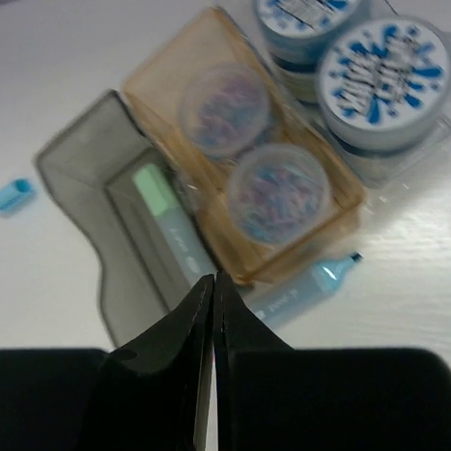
pixel of the tan box ... <328, 228>
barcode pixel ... not found
pale green stick pixel ... <154, 185>
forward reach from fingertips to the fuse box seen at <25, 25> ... not in the image
